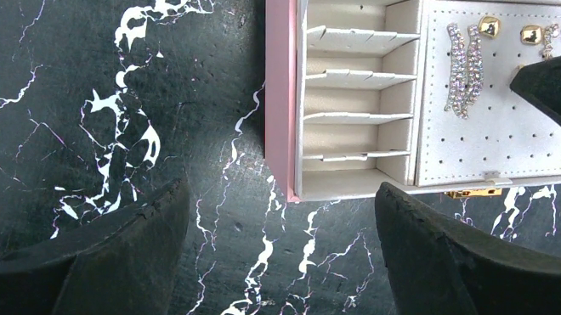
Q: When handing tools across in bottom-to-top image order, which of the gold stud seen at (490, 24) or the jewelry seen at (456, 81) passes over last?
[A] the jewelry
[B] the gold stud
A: [B] the gold stud
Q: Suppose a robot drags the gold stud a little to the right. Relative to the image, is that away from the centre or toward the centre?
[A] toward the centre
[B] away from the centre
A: [B] away from the centre
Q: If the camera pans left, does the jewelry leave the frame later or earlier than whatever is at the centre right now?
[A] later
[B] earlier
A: [B] earlier
